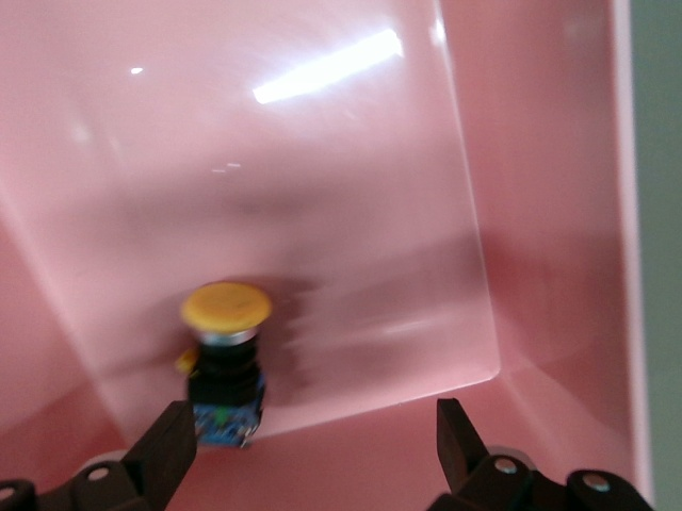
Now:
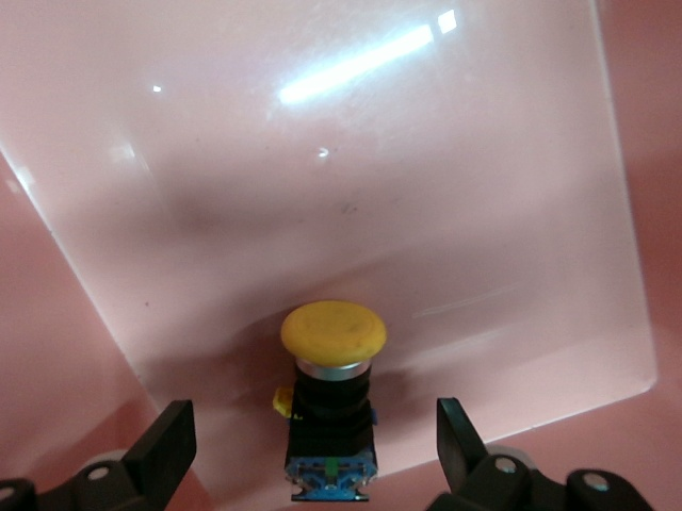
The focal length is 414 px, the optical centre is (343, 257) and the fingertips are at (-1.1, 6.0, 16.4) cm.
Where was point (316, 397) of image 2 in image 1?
[208, 357]
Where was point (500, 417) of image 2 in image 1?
[374, 393]
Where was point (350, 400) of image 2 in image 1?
[236, 362]
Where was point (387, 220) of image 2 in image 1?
[280, 222]
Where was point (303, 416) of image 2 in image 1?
[200, 372]
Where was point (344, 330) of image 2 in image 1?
[234, 305]
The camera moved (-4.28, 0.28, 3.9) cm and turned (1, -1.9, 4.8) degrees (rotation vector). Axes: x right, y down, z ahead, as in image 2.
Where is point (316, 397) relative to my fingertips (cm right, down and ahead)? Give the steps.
Match in image 1: (208, 357)
Lens distortion: small
Corrected for the turn = (208, 357) rotated by (-1, 1.9, -4.8) degrees = (231, 374)
Disparity in x = 231 − 316 = -85 px
Pixels from centre = 231 − 343 = -112 px
Depth = (focal length × move right − pixels from centre × move ahead) / disparity = (414 × (-4.28) − (-112) × 3.9) / (-85) = (-1771.92 − (-436.8)) / (-85) = -1335.12 / (-85) = 15.7 cm
Right of the camera = (x − centre x) × depth / focal length = (316 − 343) × 15.7 / 414 = -1.0 cm
Down from the camera = (y − centre y) × depth / focal length = (397 − 257) × 15.7 / 414 = 5.3 cm
From the fingertips = (right, down, depth) − fingertips = (-1.0, 5.3, 15.7) − (-1.1, 6.0, 16.4) = (0.1, -0.7, -0.7) cm
Is that point where the fingertips would close? yes
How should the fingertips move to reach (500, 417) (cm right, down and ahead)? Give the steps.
Match in image 1: (374, 393)
Lens distortion: small
Corrected for the turn = (374, 393) rotated by (-1, 1.9, -4.8) degrees = (400, 398)
Disparity in x = 400 − 500 = -100 px
Pixels from centre = 400 − 343 = 57 px
Depth = (focal length × move right − pixels from centre × move ahead) / disparity = (414 × (-4.28) − 57 × 3.9) / (-100) = (-1771.92 − 222.3) / (-100) = -1994.22 / (-100) = 19.9 cm
Right of the camera = (x − centre x) × depth / focal length = (500 − 343) × 19.9 / 414 = 7.5 cm
Down from the camera = (y − centre y) × depth / focal length = (417 − 257) × 19.9 / 414 = 7.7 cm
From the fingertips = (right, down, depth) − fingertips = (7.5, 7.7, 19.9) − (-1.1, 6.0, 16.4) = (8.6, 1.7, 3.5) cm
Is that point where the fingertips would close? no
